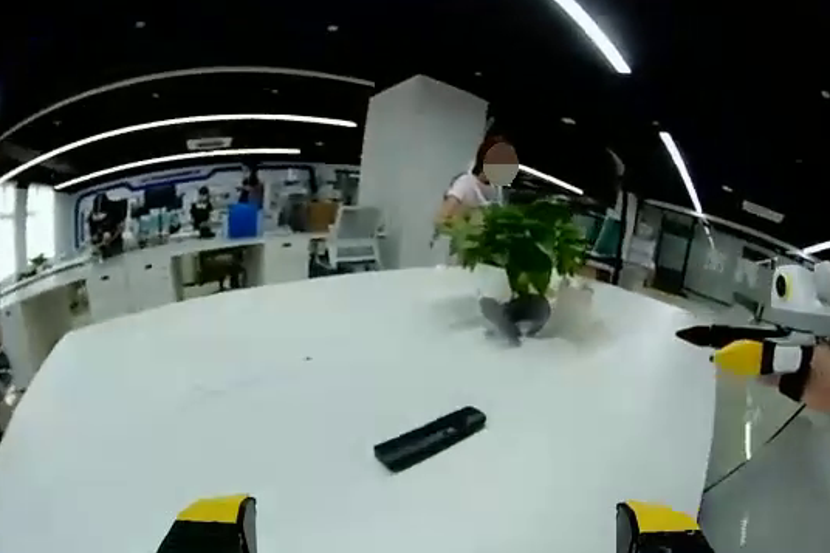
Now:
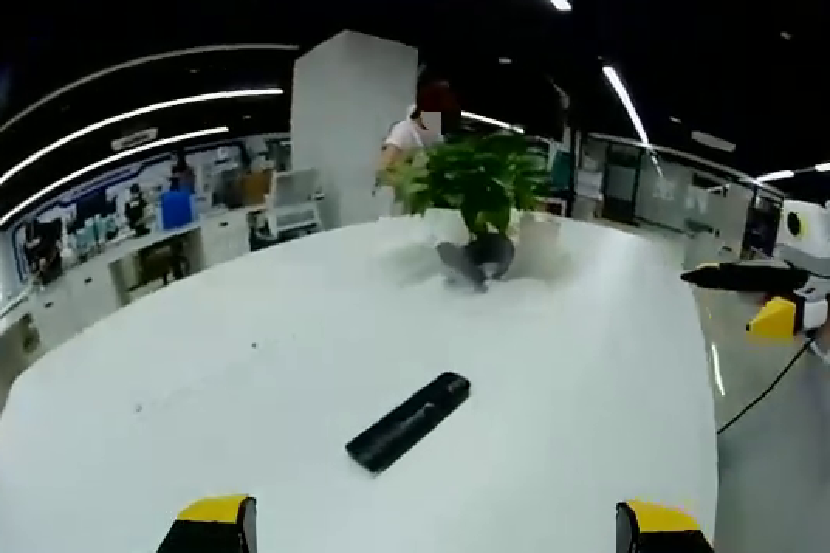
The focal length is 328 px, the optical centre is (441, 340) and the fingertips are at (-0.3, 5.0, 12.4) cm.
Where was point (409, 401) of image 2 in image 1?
[433, 422]
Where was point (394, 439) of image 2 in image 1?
[416, 449]
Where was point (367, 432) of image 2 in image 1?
[395, 441]
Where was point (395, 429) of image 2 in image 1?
[418, 442]
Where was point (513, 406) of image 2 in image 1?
[521, 440]
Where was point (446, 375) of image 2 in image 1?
[467, 409]
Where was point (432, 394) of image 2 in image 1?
[453, 421]
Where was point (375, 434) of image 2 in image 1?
[401, 442]
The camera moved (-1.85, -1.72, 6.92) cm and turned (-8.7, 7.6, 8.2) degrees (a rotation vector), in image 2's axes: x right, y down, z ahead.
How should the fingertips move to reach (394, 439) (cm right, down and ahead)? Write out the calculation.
In image 1: (416, 449)
Lens distortion: small
With the camera's turn undone = (416, 449) rotated by (8.7, -7.6, -8.2) degrees = (386, 403)
Parallax in y = 403 - 439 = -36 px
Pixels from centre = 403 - 340 = 63 px
Depth = (focal length × move down - pixels from centre × move ahead) / parallax = (328 × (-1.72) - 63 × 6.92) / (-36) = (-564.16 - 435.96) / (-36) = -1000.12 / (-36) = 27.8 cm
Right of the camera ≈ -4.1 cm
Down from the camera ≈ 8.7 cm
Offset = (right, down, depth) - fingertips = (-4.1, 8.7, 27.8) - (-0.3, 5.0, 12.4) = (-3.8, 3.7, 15.4) cm
Would the fingertips close on that exact spot? no
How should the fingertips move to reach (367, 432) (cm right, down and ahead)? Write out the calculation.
In image 1: (395, 441)
Lens distortion: small
With the camera's turn undone = (395, 441) rotated by (8.7, -7.6, -8.2) degrees = (363, 399)
Parallax in y = 399 - 432 = -33 px
Pixels from centre = 399 - 340 = 59 px
Depth = (focal length × move down - pixels from centre × move ahead) / parallax = (328 × (-1.72) - 59 × 6.92) / (-33) = (-564.16 - 408.28) / (-33) = -972.44 / (-33) = 29.5 cm
Right of the camera ≈ -6.9 cm
Down from the camera ≈ 8.7 cm
Offset = (right, down, depth) - fingertips = (-6.9, 8.7, 29.5) - (-0.3, 5.0, 12.4) = (-6.6, 3.7, 17.1) cm
Would the fingertips close on that exact spot? no
